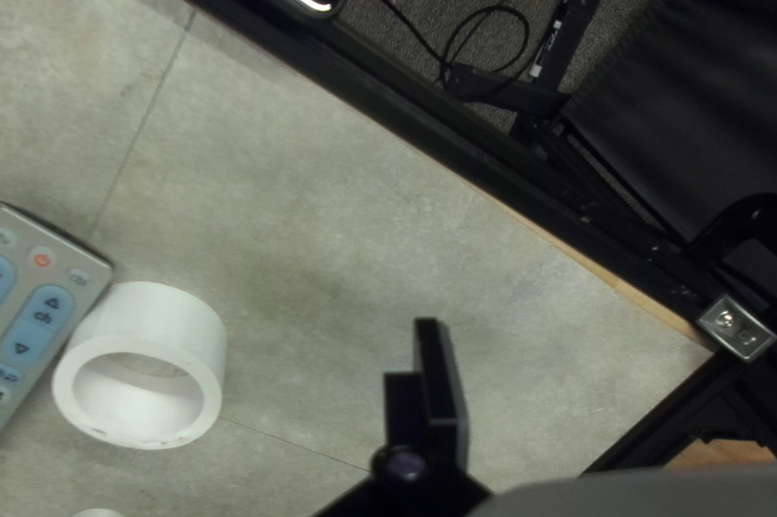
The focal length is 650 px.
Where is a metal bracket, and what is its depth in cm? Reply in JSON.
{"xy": [727, 321], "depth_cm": 32.1}
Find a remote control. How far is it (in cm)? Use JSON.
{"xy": [24, 282], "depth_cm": 24.8}
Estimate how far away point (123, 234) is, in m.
0.262
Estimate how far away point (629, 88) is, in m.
1.008
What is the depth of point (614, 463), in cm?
37.3
